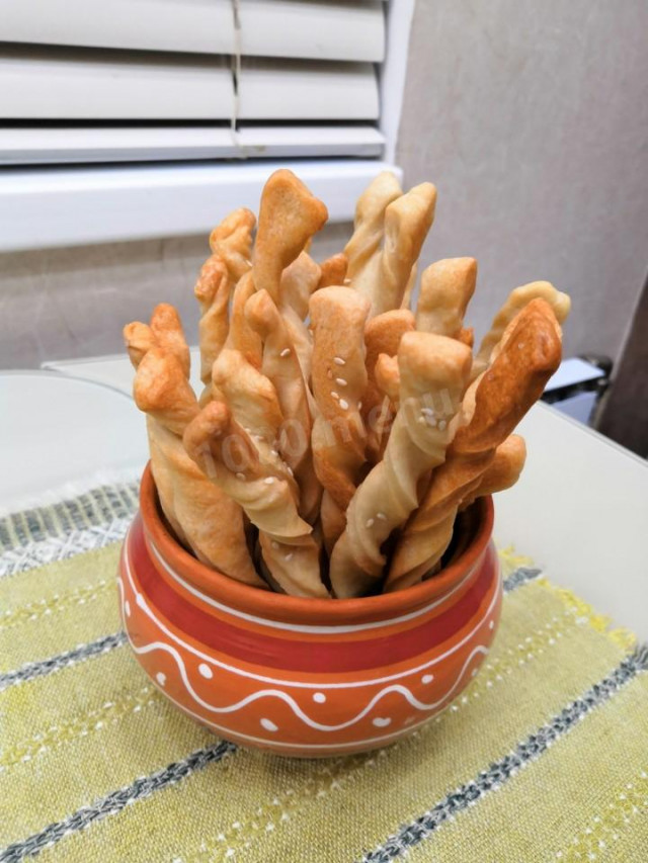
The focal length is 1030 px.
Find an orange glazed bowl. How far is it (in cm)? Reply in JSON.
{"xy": [307, 643], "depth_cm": 37.6}
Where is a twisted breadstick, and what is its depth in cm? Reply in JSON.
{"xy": [479, 439], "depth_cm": 34.6}
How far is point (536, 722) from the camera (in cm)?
45.5
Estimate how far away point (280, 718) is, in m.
0.378
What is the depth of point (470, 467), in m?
0.356
